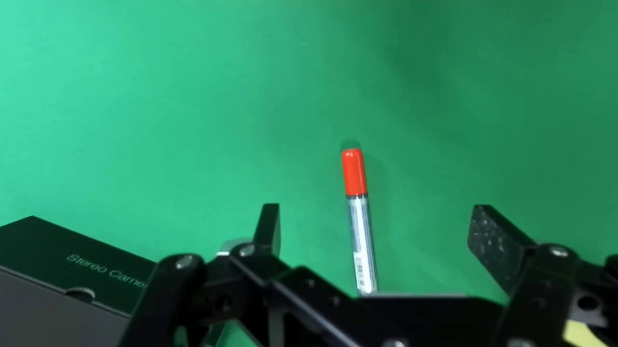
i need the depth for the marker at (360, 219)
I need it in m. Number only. 0.289
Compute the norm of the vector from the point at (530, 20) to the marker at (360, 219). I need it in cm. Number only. 19.9
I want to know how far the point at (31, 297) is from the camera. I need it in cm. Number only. 25.0
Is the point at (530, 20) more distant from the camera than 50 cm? no
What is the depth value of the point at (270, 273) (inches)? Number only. 4.0
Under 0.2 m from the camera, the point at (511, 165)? no
